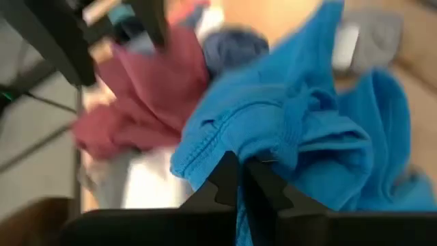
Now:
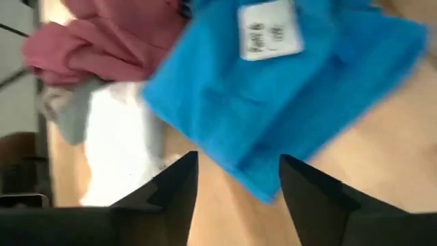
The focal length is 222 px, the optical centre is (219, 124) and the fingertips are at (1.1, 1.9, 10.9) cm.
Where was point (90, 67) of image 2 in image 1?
[130, 140]
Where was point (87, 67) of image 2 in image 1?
[127, 140]
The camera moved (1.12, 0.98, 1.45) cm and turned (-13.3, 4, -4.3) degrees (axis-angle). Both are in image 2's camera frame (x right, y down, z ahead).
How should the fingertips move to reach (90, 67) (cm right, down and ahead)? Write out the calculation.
Same point in image 1: (130, 140)
Lens distortion: small
Without the rotation = (130, 140) rotated by (13.3, -4, 4.3) degrees = (111, 80)
Shift in x = 111 - 90 = 21 px
Pixels from centre = 111 - 219 = -108 px
Depth = (focal length * move right - pixels from centre * move ahead) / shift = (222 * 1.12 - (-108) * 1.45) / 21 = (248.64 - (-156.6)) / 21 = 405.24 / 21 = 19.3 cm
Right of the camera ≈ -11.4 cm
Down from the camera ≈ -5.0 cm
From the fingertips = (right, down, depth) - fingertips = (-11.4, -5.0, 19.3) - (1.1, 1.9, 10.9) = (-12.5, -6.9, 8.4) cm
Is that point where the fingertips would close? no
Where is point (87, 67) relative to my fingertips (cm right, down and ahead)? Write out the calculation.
Same point in image 1: (127, 140)
Lens distortion: small
Without the rotation = (127, 140) rotated by (13.3, -4, 4.3) degrees = (108, 80)
Shift in x = 108 - 87 = 21 px
Pixels from centre = 108 - 219 = -111 px
Depth = (focal length * move right - pixels from centre * move ahead) / shift = (222 * 1.12 - (-111) * 1.45) / 21 = (248.64 - (-160.95)) / 21 = 409.59 / 21 = 19.5 cm
Right of the camera = (x - centre x) * depth / focal length = (87 - 219) * 19.5 / 222 = -11.6 cm
Down from the camera = (y - centre y) * depth / focal length = (67 - 124) * 19.5 / 222 = -5.0 cm
From the fingertips = (right, down, depth) - fingertips = (-11.6, -5.0, 19.5) - (1.1, 1.9, 10.9) = (-12.7, -6.9, 8.6) cm
Is that point where the fingertips would close? no
